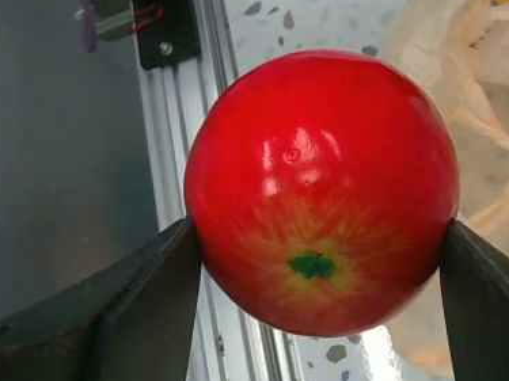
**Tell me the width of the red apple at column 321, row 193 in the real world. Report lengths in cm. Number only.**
6.6

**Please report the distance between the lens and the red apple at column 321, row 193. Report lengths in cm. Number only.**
11.9

